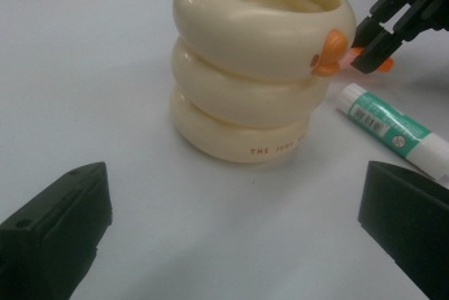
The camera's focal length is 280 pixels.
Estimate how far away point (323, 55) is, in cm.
13.2
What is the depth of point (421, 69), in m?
0.332
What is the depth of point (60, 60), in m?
0.251
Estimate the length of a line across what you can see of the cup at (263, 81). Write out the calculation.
Physical size ≈ 9.2 cm
Edges: (174, 81), (330, 81)
Apparent size = 330 - 174 = 156 px
